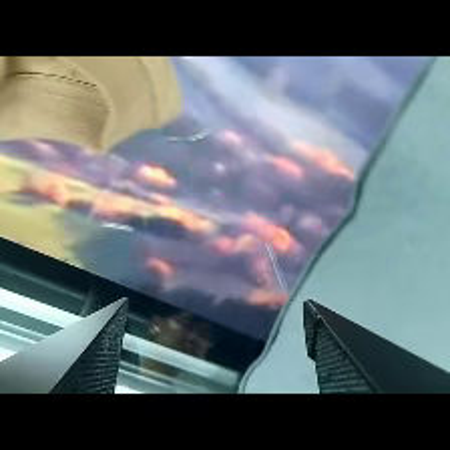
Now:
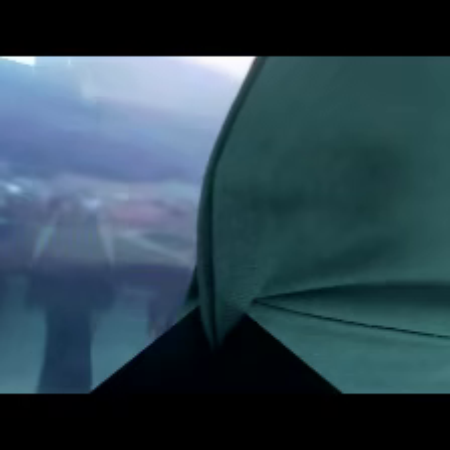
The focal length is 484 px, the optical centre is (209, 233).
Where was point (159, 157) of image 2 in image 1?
out of view
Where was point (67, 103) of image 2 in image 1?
out of view
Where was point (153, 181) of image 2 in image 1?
out of view
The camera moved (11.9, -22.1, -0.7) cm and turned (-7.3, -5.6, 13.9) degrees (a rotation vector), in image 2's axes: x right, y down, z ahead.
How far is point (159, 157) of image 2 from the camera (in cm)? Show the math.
Match in image 1: out of view, so can't triangulate
Depth by eye ≈ 18.6 cm
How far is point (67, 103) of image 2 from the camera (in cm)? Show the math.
Match in image 1: out of view, so can't triangulate
Depth by eye ≈ 16.8 cm
